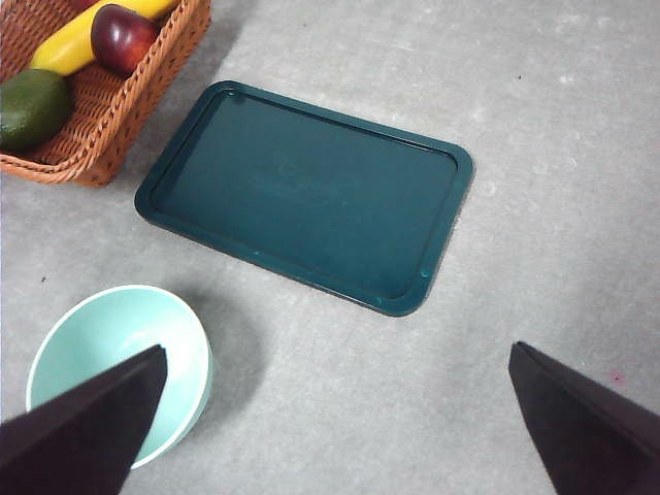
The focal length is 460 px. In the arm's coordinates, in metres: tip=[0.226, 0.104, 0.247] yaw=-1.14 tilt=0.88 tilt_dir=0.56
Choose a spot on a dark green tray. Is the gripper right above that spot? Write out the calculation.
Dark green tray: pixel (337, 201)
Going straight down, the gripper lands at: (386, 447)
Gap right in the image: about -0.034 m
Gap up in the image: about 0.195 m
Image right, in the arm's axes = (cos(yaw), sin(yaw)) = (cos(-1.14), sin(-1.14)) = (0.418, -0.909)
Image up, in the arm's axes = (-sin(yaw), cos(yaw)) = (0.909, 0.418)
Move = gap right * image right + gap up * image up = -0.034 * (0.418, -0.909) + 0.195 * (0.909, 0.418) = (0.163, 0.112) m
New position = tip + move = (0.226, 0.104) + (0.163, 0.112) = (0.389, 0.216) m
Distance to move = sqrt(0.163^2 + 0.112^2) = 0.198 m
Lined up (within 0.02 m)? 0.198 >= 0.02, so no
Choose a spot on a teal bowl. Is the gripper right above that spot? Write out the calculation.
Teal bowl: pixel (122, 320)
Going straight down, the gripper lands at: (386, 447)
Gap right in the image: about -0.193 m
Gap up in the image: about 0.086 m
Image right, in the arm's axes = (cos(yaw), sin(yaw)) = (cos(-1.14), sin(-1.14)) = (0.418, -0.909)
Image up, in the arm's axes = (-sin(yaw), cos(yaw)) = (0.909, 0.418)
Move = gap right * image right + gap up * image up = -0.193 * (0.418, -0.909) + 0.086 * (0.909, 0.418) = (-0.003, 0.211) m
New position = tip + move = (0.226, 0.104) + (-0.003, 0.211) = (0.223, 0.315) m
Distance to move = sqrt((-0.003)^2 + 0.211^2) = 0.211 m
Lined up (within 0.02 m)? 0.211 >= 0.02, so no
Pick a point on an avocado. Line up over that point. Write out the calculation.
Avocado: pixel (35, 98)
Going straight down, the gripper lands at: (386, 447)
Gap right in the image: about -0.303 m
Gap up in the image: about 0.288 m
Image right, in the arm's axes = (cos(yaw), sin(yaw)) = (cos(-1.14), sin(-1.14)) = (0.418, -0.909)
Image up, in the arm's axes = (-sin(yaw), cos(yaw)) = (0.909, 0.418)
Move = gap right * image right + gap up * image up = -0.303 * (0.418, -0.909) + 0.288 * (0.909, 0.418) = (0.135, 0.396) m
New position = tip + move = (0.226, 0.104) + (0.135, 0.396) = (0.361, 0.500) m
Distance to move = sqrt(0.135^2 + 0.396^2) = 0.418 m
Lined up before the move (within 0.02 m)? 0.418 >= 0.02, so no
